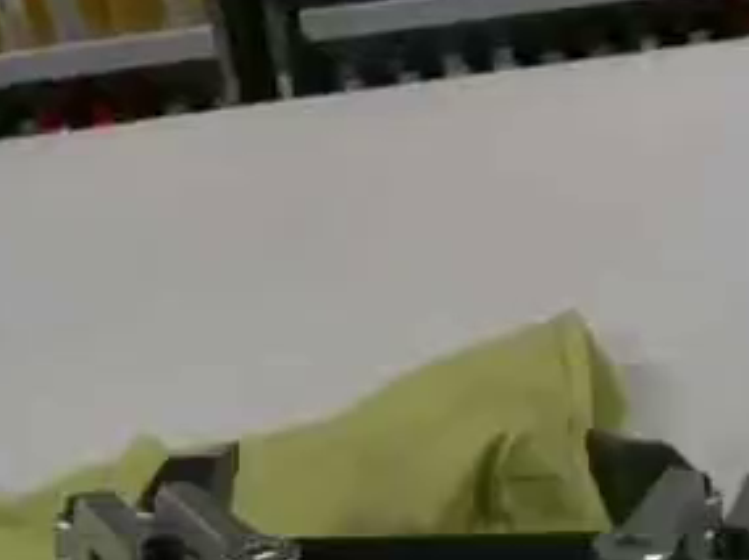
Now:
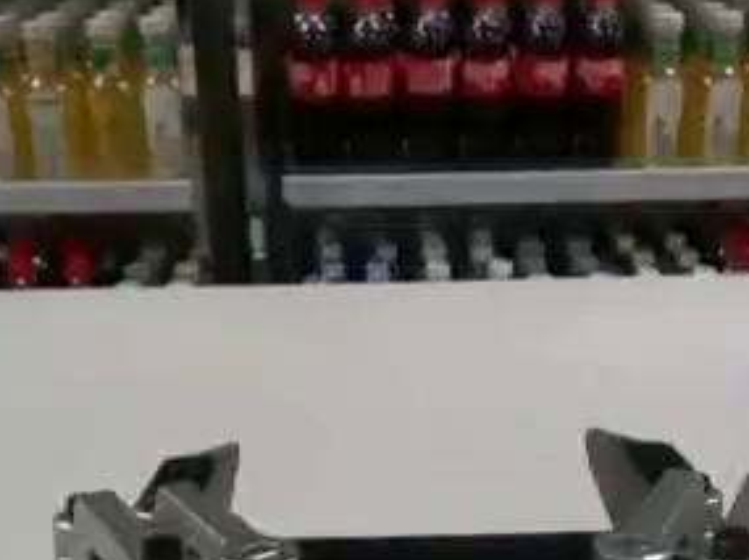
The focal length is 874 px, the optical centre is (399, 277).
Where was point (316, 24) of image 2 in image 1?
out of view
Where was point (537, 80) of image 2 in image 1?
out of view
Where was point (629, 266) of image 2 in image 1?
hidden
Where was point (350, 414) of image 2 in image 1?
[419, 192]
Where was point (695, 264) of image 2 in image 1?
hidden
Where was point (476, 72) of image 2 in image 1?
out of view
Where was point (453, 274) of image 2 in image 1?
hidden
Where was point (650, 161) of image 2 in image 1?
out of view
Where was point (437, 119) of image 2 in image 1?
out of view
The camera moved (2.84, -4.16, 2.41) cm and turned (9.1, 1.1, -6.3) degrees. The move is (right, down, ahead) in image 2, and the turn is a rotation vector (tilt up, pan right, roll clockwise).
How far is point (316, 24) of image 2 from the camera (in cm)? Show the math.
Match in image 1: out of view, so can't triangulate
Depth by eye ≈ 106.2 cm
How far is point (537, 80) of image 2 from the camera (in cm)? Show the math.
Match in image 1: out of view, so can't triangulate
Depth by eye ≈ 108.1 cm
